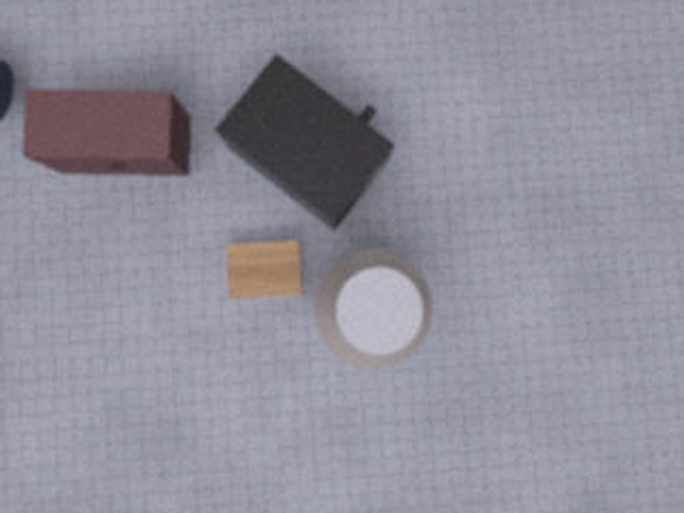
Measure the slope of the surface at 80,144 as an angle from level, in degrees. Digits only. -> 1
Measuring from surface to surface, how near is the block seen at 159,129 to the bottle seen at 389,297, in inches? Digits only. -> 3
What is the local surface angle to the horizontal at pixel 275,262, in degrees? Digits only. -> 0
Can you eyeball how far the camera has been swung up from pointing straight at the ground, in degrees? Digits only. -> 3
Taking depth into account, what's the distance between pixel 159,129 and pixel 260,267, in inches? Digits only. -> 3
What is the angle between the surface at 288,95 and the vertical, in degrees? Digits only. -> 90
